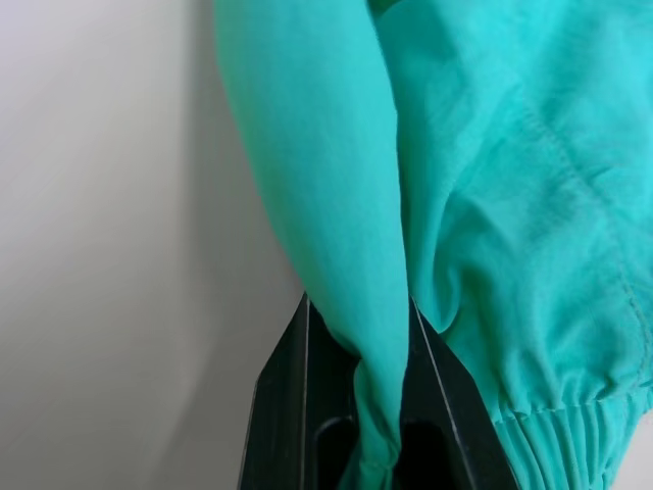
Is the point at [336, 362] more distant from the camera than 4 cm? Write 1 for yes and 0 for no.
1
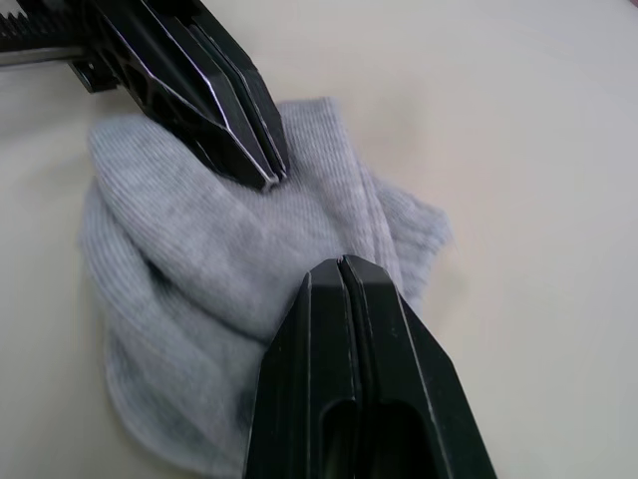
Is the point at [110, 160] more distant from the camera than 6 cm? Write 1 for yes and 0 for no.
1
